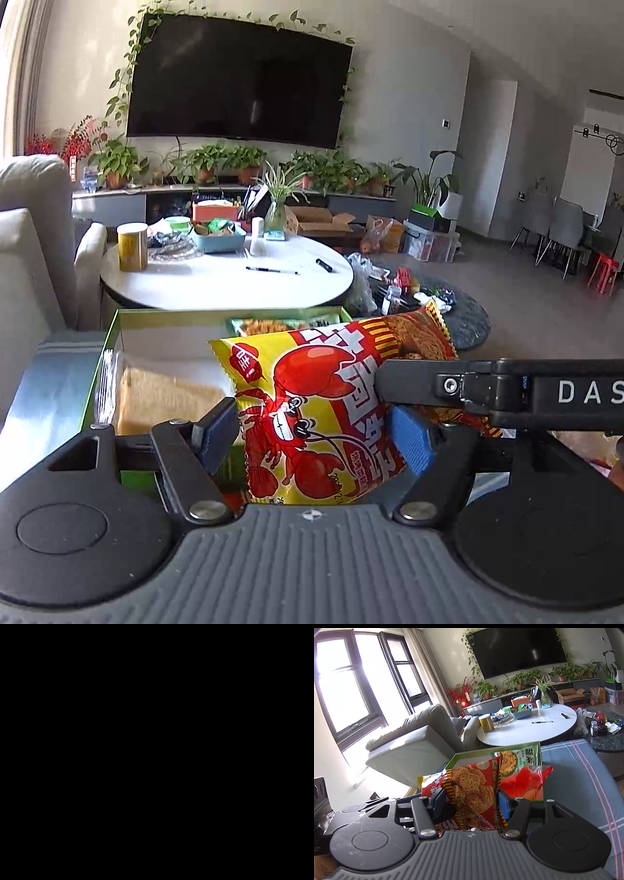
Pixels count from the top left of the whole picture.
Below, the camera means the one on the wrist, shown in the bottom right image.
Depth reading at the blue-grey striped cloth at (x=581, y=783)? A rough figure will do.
around 10 in
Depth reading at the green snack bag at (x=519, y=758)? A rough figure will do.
around 14 in
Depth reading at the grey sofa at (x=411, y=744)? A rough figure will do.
around 23 in
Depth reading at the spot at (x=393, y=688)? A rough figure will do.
around 63 in
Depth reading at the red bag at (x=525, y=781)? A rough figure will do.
around 9 in
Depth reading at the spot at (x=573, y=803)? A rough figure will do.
around 9 in
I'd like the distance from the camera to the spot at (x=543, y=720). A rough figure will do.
around 33 in
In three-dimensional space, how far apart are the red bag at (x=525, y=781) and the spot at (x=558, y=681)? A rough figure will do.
around 100 in
